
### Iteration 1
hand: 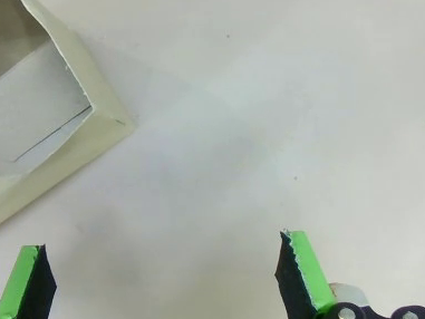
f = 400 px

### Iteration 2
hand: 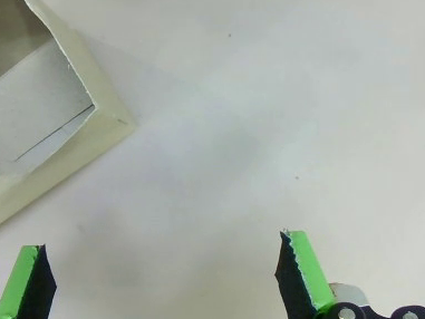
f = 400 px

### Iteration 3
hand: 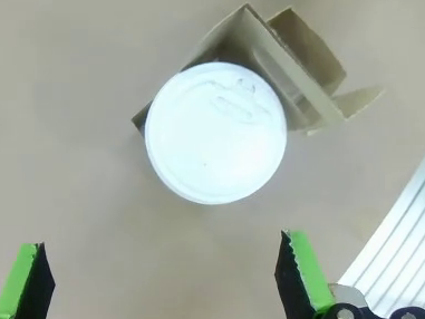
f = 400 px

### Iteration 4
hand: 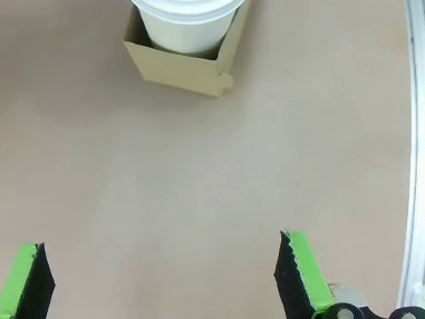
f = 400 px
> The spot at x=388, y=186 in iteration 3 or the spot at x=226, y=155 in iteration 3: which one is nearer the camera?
The spot at x=226, y=155 in iteration 3
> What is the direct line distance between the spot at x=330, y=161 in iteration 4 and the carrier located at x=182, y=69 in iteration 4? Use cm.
Approx. 16.9cm
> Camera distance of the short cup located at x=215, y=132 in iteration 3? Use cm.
Approx. 24.9cm
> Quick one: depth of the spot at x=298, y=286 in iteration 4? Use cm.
Approx. 11.5cm
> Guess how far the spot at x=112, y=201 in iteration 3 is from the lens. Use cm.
Approx. 41.4cm
